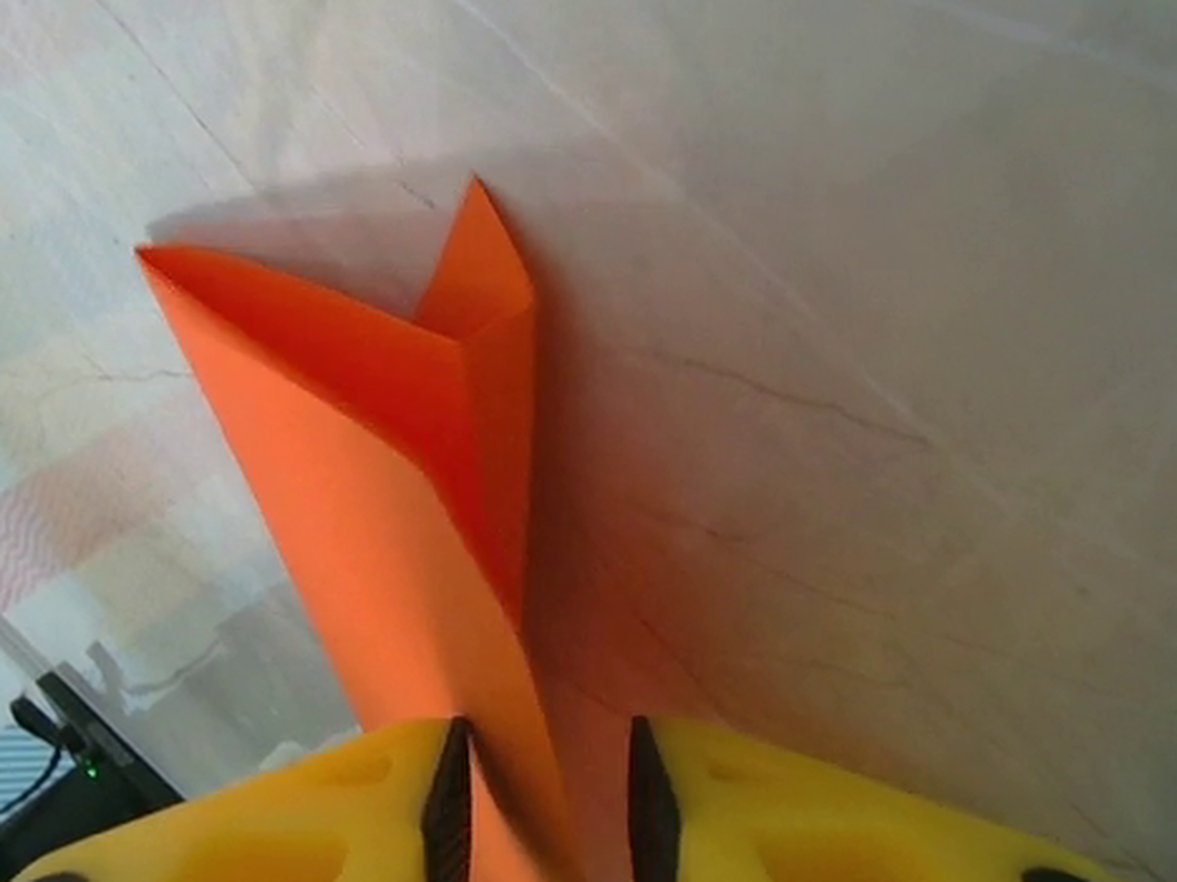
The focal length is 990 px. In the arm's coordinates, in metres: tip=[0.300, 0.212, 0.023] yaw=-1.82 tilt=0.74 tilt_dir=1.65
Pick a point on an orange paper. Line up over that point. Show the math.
Orange paper: at (379, 429)
Going straight down, the gripper lands at: (646, 661)
Gap right in the image ~ -0.027 m
Gap up in the image ~ 0.022 m
Image right, in the arm's axes = (cos(yaw), sin(yaw)) = (cos(-1.82), sin(-1.82)) = (-0.247, -0.969)
Image up, in the arm's axes = (-sin(yaw), cos(yaw)) = (0.969, -0.247)
Move = gap right * image right + gap up * image up = -0.027 * (-0.247, -0.969) + 0.022 * (0.969, -0.247) = (0.028, 0.021) m
Goal = tip + move = (0.300, 0.212) + (0.028, 0.021) = (0.328, 0.233) m
Length of the move = sqrt(0.028**2 + 0.021**2) = 0.035 m
Lined up already (within 0.02 m)? 0.035 >= 0.02, so no
